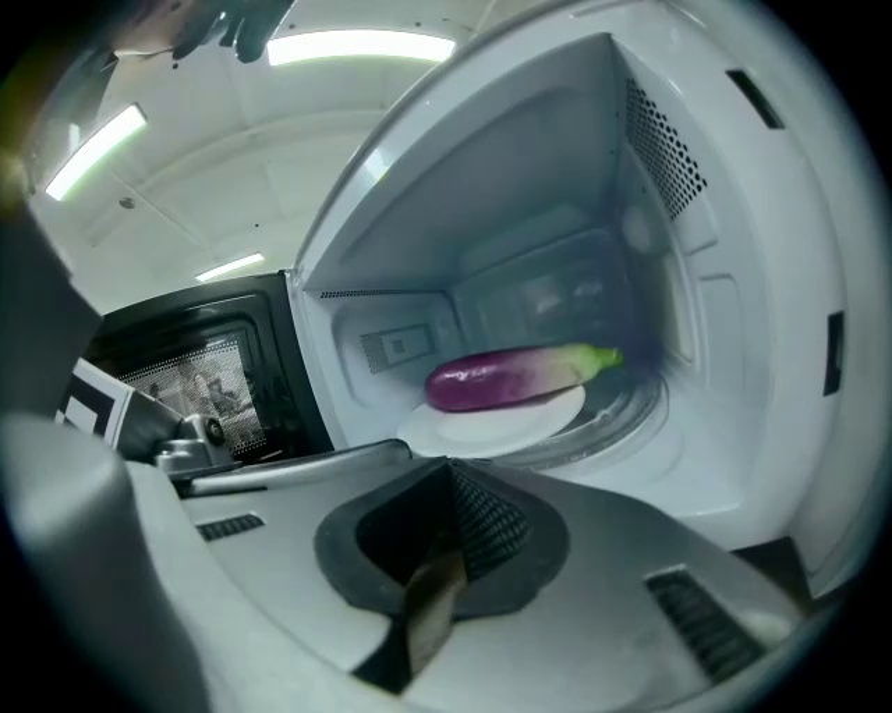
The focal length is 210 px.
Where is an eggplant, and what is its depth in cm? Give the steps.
Position in the image: (491, 379)
Opposite edges: (519, 348), (527, 399)
Apparent size = sqrt((527 - 519)**2 + (399 - 348)**2) = 52 px
Real size ~ 4.0 cm
Distance from the camera = focal length * real size / apparent size = 210 * 4.0 / 52 = 16.2 cm
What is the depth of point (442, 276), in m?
0.31
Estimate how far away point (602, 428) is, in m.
0.11
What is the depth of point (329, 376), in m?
0.20
